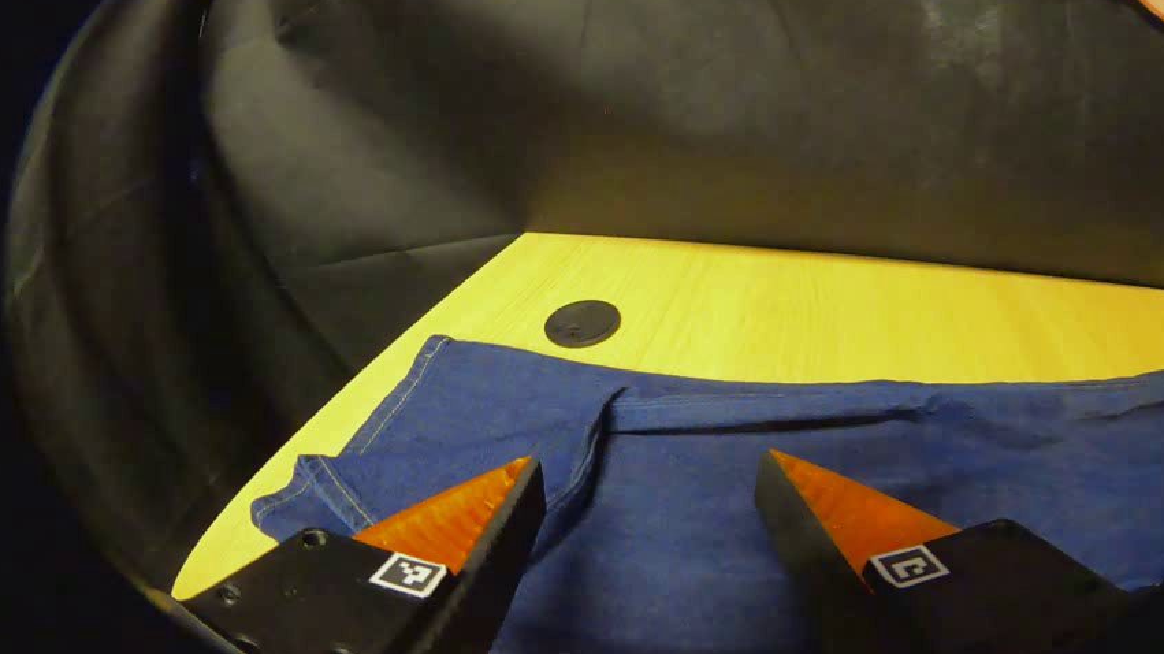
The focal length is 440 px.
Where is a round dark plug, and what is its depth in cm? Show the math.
Position in the image: (582, 322)
Endpoints: (545, 333), (619, 314)
Size in pixels = sqrt((619 - 545)**2 + (333 - 314)**2) = 76 px
Actual size ~ 5.4 cm
Depth = focal length * actual size / size in pixels = 440 * 5.4 / 76 = 31.3 cm
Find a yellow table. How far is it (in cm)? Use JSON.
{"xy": [866, 298], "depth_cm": 29.0}
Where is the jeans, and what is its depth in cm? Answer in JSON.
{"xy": [874, 453], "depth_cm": 16.5}
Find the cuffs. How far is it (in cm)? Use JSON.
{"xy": [346, 469], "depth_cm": 17.3}
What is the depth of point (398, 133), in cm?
36.1
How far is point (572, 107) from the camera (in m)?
0.322
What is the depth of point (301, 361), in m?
0.455
